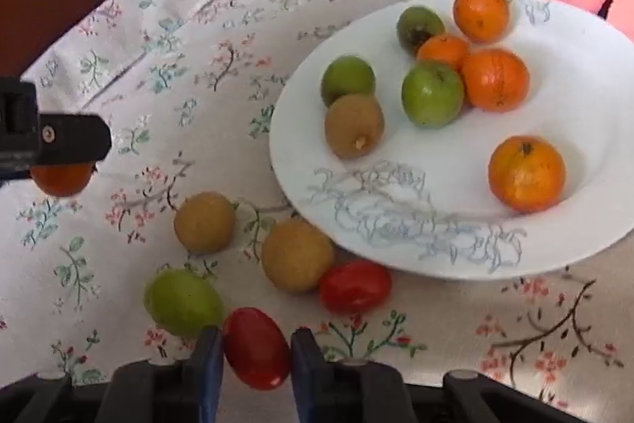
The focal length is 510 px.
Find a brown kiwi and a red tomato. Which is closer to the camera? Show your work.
Brown kiwi: at (353, 119), depth ≈ 22.2 cm
Red tomato: at (258, 353), depth ≈ 13.8 cm
Depths: 13.8 < 22.2
Answer: red tomato
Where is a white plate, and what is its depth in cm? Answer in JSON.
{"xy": [414, 206], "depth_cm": 20.4}
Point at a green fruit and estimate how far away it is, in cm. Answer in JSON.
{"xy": [432, 92], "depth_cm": 21.0}
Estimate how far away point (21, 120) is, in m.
0.108
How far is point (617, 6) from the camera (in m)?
0.213
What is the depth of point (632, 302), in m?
0.149
